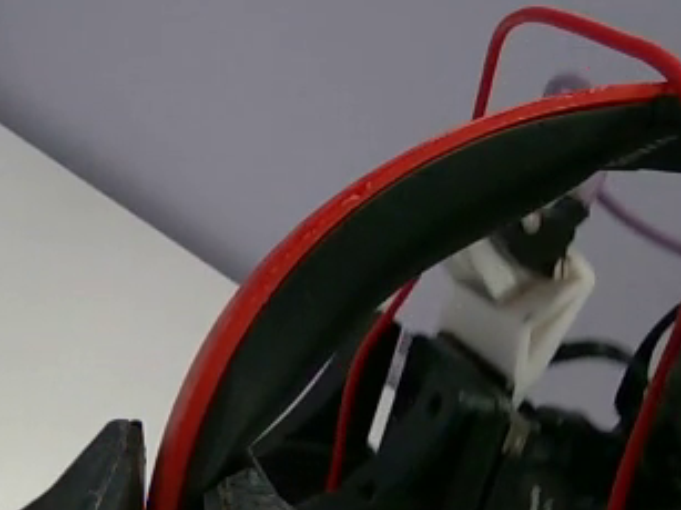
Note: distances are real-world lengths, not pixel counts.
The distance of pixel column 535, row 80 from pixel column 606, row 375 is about 27 cm.
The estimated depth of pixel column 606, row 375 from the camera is 80 cm.
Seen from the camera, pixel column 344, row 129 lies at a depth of 76 cm.
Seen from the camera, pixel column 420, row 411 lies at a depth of 27 cm.
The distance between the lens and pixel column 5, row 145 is 78 cm.
